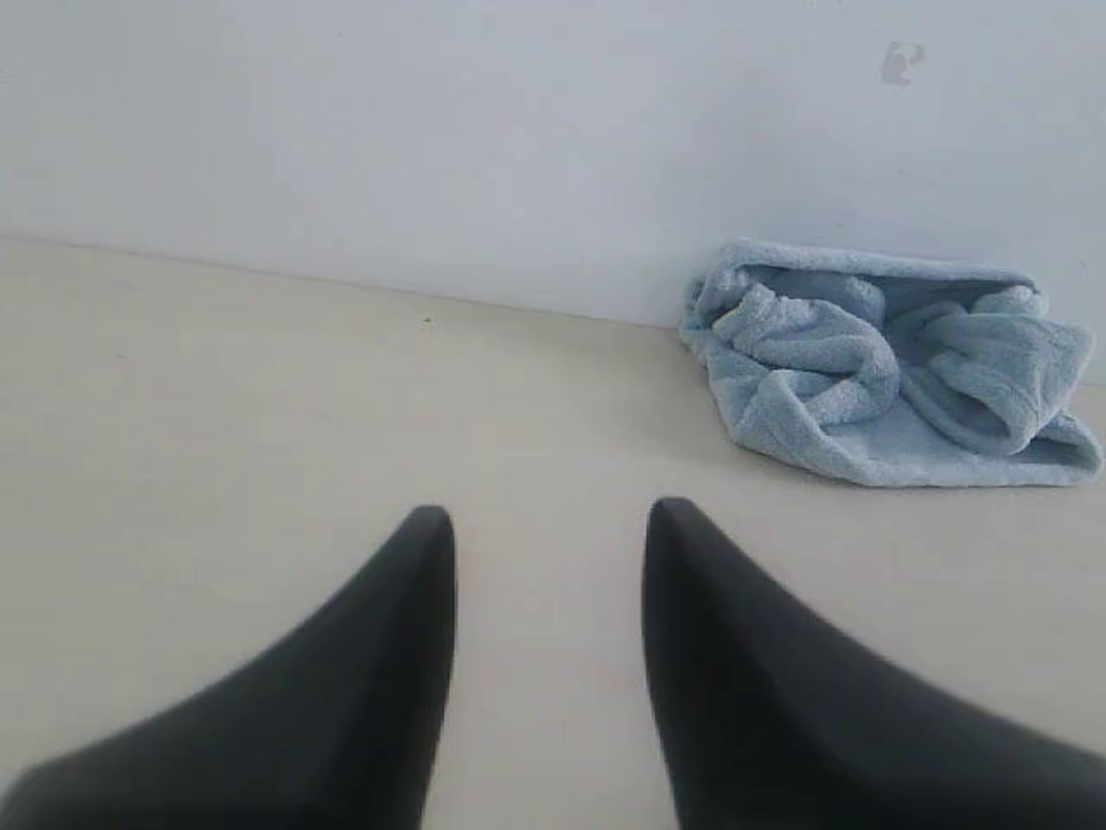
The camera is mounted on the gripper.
Check whether the width of the towel is under 6 cm. -> No.
Check the length of the towel. -> About 25.0 cm.
What's the range from the camera to the towel? -> About 52.7 cm.
